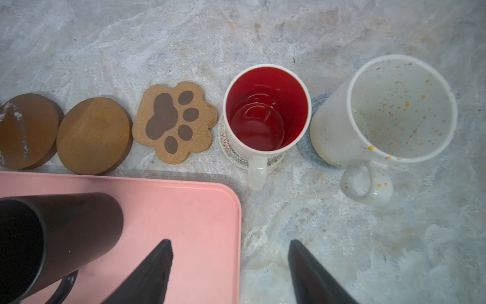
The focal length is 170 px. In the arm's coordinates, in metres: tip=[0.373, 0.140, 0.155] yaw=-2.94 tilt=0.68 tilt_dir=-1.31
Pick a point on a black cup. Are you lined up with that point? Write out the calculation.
Black cup: pixel (58, 231)
Where the gripper would land if it went straight down: (232, 215)
Error right in the image ~ -0.149 m
Error up in the image ~ -0.003 m
Image right, in the arm's axes = (cos(yaw), sin(yaw)) = (cos(-2.94), sin(-2.94)) = (-0.980, -0.200)
Image up, in the arm's axes = (-sin(yaw), cos(yaw)) = (0.200, -0.980)
Move = error right * image right + error up * image up = -0.149 * (-0.980, -0.200) + (-0.003) * (0.200, -0.980) = (0.145, 0.033) m
Target = tip + move = (0.373, 0.140) + (0.145, 0.033) = (0.518, 0.173) m
Distance to move = sqrt(0.145**2 + 0.033**2) = 0.149 m
Lined up (within 0.02 m)? 0.149 >= 0.02, so no
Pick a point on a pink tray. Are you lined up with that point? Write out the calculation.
Pink tray: pixel (189, 212)
Where the gripper would land if it went straight down: (232, 215)
Error right in the image ~ -0.058 m
Error up in the image ~ 0.003 m
Image right, in the arm's axes = (cos(yaw), sin(yaw)) = (cos(-2.94), sin(-2.94)) = (-0.980, -0.200)
Image up, in the arm's axes = (-sin(yaw), cos(yaw)) = (0.200, -0.980)
Move = error right * image right + error up * image up = -0.058 * (-0.980, -0.200) + 0.003 * (0.200, -0.980) = (0.057, 0.009) m
Target = tip + move = (0.373, 0.140) + (0.057, 0.009) = (0.430, 0.149) m
Distance to move = sqrt(0.057**2 + 0.009**2) = 0.058 m
Lined up (within 0.02 m)? 0.058 >= 0.02, so no
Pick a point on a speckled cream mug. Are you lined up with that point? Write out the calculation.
Speckled cream mug: pixel (385, 120)
Where the gripper would land if it went straight down: (232, 215)
Error right in the image ~ 0.182 m
Error up in the image ~ 0.104 m
Image right, in the arm's axes = (cos(yaw), sin(yaw)) = (cos(-2.94), sin(-2.94)) = (-0.980, -0.200)
Image up, in the arm's axes = (-sin(yaw), cos(yaw)) = (0.200, -0.980)
Move = error right * image right + error up * image up = 0.182 * (-0.980, -0.200) + 0.104 * (0.200, -0.980) = (-0.158, -0.138) m
Target = tip + move = (0.373, 0.140) + (-0.158, -0.138) = (0.215, 0.002) m
Distance to move = sqrt((-0.158)**2 + (-0.138)**2) = 0.210 m
Lined up (within 0.02 m)? 0.210 >= 0.02, so no
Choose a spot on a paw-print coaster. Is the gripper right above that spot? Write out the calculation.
Paw-print coaster: pixel (176, 118)
Where the gripper would land if it went straight down: (232, 215)
Error right in the image ~ -0.081 m
Error up in the image ~ 0.126 m
Image right, in the arm's axes = (cos(yaw), sin(yaw)) = (cos(-2.94), sin(-2.94)) = (-0.980, -0.200)
Image up, in the arm's axes = (-sin(yaw), cos(yaw)) = (0.200, -0.980)
Move = error right * image right + error up * image up = -0.081 * (-0.980, -0.200) + 0.126 * (0.200, -0.980) = (0.105, -0.107) m
Target = tip + move = (0.373, 0.140) + (0.105, -0.107) = (0.478, 0.033) m
Distance to move = sqrt(0.105**2 + (-0.107)**2) = 0.150 m
Lined up (within 0.02 m)? 0.150 >= 0.02, so no
